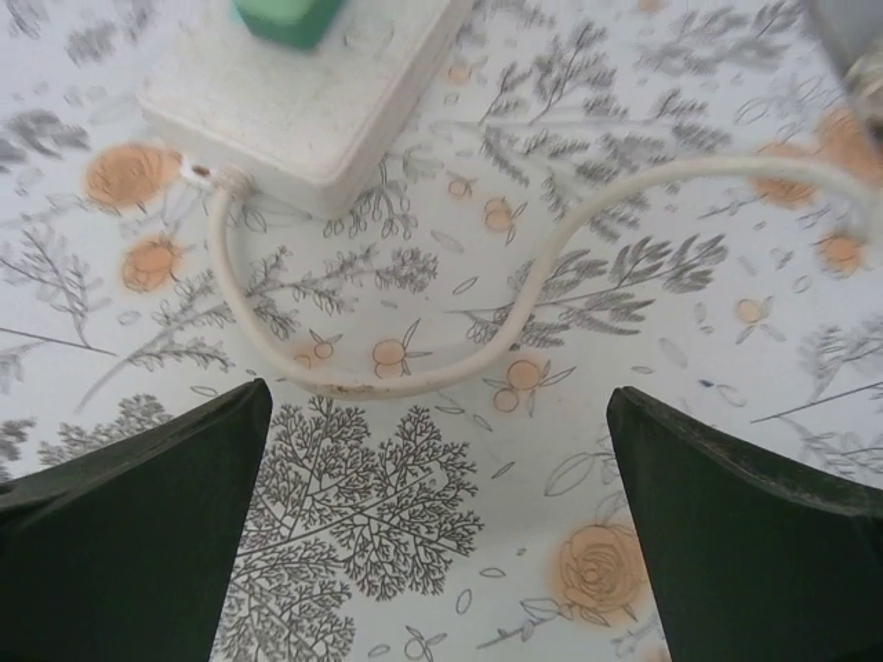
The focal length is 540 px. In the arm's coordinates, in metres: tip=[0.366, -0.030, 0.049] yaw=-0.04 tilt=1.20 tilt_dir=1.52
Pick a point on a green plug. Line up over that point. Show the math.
Green plug: pixel (295, 24)
Going straight down, the gripper lands at: (436, 420)
Offset right in the picture ≈ -0.047 m
Offset up in the picture ≈ 0.120 m
Picture right, in the arm's axes = (cos(yaw), sin(yaw)) = (cos(-0.04), sin(-0.04)) = (0.999, -0.040)
Picture up, in the arm's axes = (-sin(yaw), cos(yaw)) = (0.040, 0.999)
Move = offset right * picture right + offset up * picture up = -0.047 * (0.999, -0.040) + 0.120 * (0.040, 0.999) = (-0.042, 0.122) m
Target = tip + move = (0.366, -0.030) + (-0.042, 0.122) = (0.324, 0.092) m
Distance to move = sqrt((-0.042)^2 + 0.122^2) = 0.129 m
Already lined up (within 0.02 m)? 0.129 >= 0.02, so no
